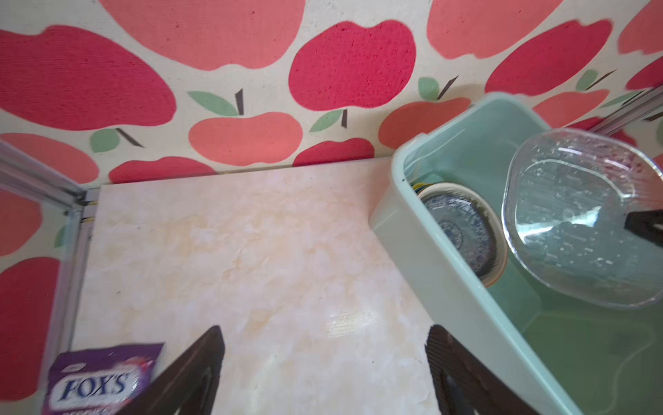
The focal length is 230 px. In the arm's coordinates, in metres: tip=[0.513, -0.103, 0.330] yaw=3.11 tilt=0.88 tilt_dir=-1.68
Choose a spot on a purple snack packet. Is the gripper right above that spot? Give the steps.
Purple snack packet: pixel (97, 379)
Spot straight below the gripper: (306, 318)
Error right in the picture ≈ -0.273 m
Error up in the picture ≈ -0.067 m
Picture right, in the arm's axes = (cos(yaw), sin(yaw)) = (cos(3.11), sin(3.11)) = (-1.000, 0.032)
Picture up, in the arm's axes = (-sin(yaw), cos(yaw)) = (-0.032, -1.000)
Move = error right × picture right + error up × picture up = -0.273 × (-1.000, 0.032) + (-0.067) × (-0.032, -1.000) = (0.275, 0.058) m
Goal = tip + move = (0.513, -0.103) + (0.275, 0.058) = (0.788, -0.045) m
Distance to move = √(0.275² + 0.058²) = 0.281 m
Lined up (within 0.02 m)? 0.281 ≥ 0.02, so no
